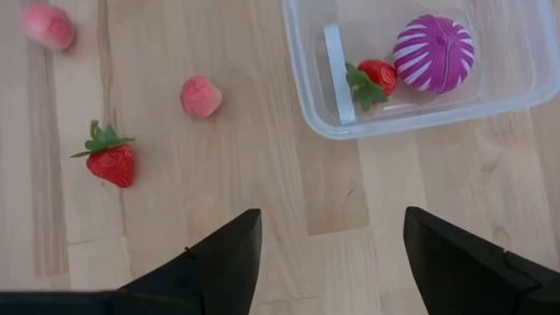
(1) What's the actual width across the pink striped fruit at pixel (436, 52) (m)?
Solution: approximately 0.055 m
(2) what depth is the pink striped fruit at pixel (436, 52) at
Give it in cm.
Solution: approximately 22.7 cm
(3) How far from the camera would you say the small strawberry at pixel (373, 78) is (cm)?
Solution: approximately 23.9 cm
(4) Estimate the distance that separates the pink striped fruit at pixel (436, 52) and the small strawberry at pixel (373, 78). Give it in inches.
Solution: approximately 1.8 in
